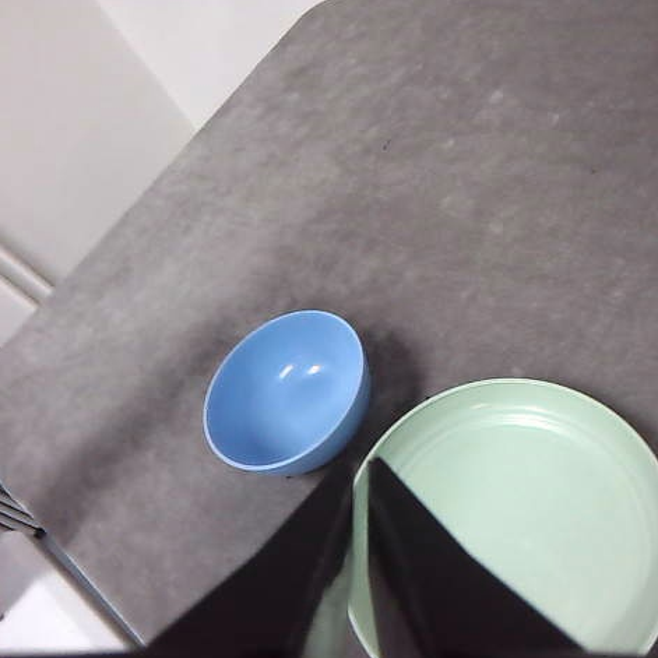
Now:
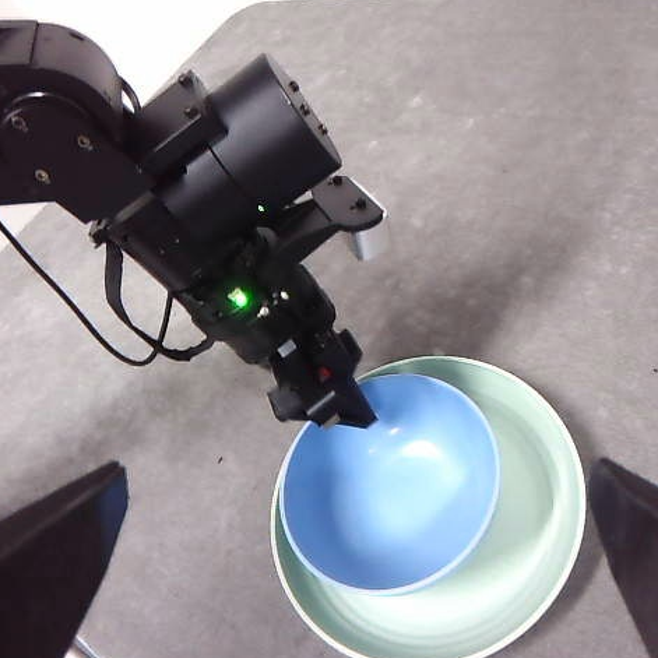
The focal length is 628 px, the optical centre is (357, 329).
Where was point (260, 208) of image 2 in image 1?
moved
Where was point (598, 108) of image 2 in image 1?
out of view
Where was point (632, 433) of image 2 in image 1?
out of view
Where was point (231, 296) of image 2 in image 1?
moved
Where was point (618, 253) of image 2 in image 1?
out of view
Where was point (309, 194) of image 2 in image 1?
moved
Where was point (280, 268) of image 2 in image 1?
moved
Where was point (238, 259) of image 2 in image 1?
moved
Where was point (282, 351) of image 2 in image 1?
moved
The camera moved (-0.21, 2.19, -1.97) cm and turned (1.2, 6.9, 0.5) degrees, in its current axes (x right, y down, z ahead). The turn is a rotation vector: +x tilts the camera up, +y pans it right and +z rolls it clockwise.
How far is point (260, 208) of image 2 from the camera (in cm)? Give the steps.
In image 1: it moved, so can't triangulate
Depth by eye ≈ 29.6 cm
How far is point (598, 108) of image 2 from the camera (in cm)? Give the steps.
In image 1: out of view, so can't triangulate
Depth by eye ≈ 57.6 cm
